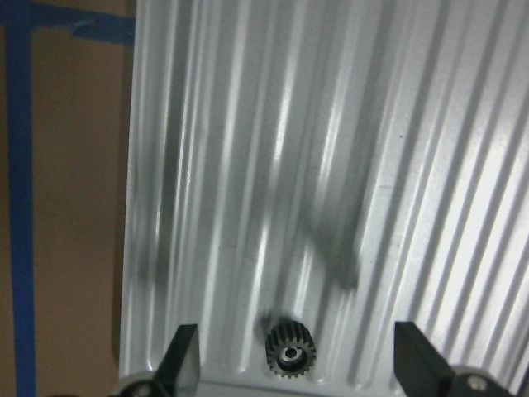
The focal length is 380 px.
In this image, the depth of the small black toothed bearing gear is roughly 17.2 cm.
Side to side, the width of the small black toothed bearing gear is about 2.1 cm.
